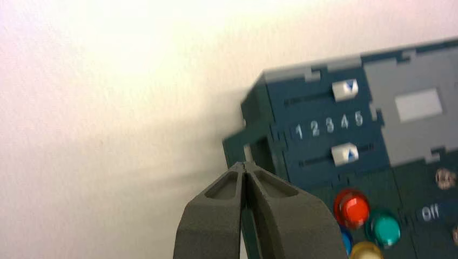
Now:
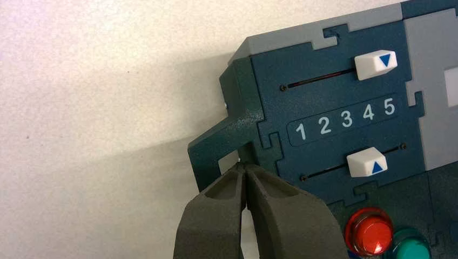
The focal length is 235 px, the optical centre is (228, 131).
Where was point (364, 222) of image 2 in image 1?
[347, 200]
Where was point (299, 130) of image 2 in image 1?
[298, 130]
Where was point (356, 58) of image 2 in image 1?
[332, 83]
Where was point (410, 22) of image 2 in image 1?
[367, 66]
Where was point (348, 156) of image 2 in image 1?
[331, 148]
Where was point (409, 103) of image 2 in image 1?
[372, 115]
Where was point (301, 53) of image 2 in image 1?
[297, 81]
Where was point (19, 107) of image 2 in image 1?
[97, 118]
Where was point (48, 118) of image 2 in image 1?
[116, 126]
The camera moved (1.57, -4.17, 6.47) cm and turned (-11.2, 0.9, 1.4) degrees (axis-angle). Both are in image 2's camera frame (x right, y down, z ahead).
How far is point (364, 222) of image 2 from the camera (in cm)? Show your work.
In image 1: (347, 200)
Lens distortion: small
With the camera's turn undone = (347, 200) rotated by (11.2, -0.9, -1.4) degrees = (339, 149)
Parallax in y = 149 - 222 = -73 px
Pixels from centre = 149 - 131 = 18 px
Depth = (focal length · move down - pixels from centre · move ahead) / parallax = (235 · (-4.17) - 18 · 6.47) / (-73) = (-979.95 - 116.46) / (-73) = -1096.41 / (-73) = 15.0 cm
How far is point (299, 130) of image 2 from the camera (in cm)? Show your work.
In image 1: (298, 130)
Lens distortion: small
With the camera's turn undone = (298, 130) rotated by (11.2, -0.9, -1.4) degrees = (295, 82)
Parallax in y = 82 - 130 = -48 px
Pixels from centre = 82 - 131 = -49 px
Depth = (focal length · move down - pixels from centre · move ahead) / parallax = (235 · (-4.17) - (-49) · 6.47) / (-48) = (-979.95 - (-317.03)) / (-48) = -662.92 / (-48) = 13.8 cm
